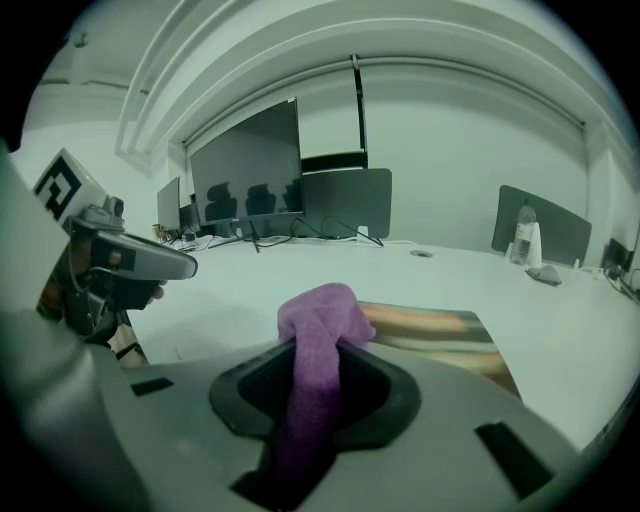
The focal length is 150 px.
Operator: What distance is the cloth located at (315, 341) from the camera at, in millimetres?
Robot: 83
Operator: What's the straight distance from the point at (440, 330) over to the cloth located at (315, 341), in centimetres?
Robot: 15.0
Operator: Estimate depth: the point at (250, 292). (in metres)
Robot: 0.252
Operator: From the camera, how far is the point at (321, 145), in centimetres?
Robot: 70.8
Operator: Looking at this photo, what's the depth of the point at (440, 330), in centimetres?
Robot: 13.4
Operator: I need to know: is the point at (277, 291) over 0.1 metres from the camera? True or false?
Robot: true
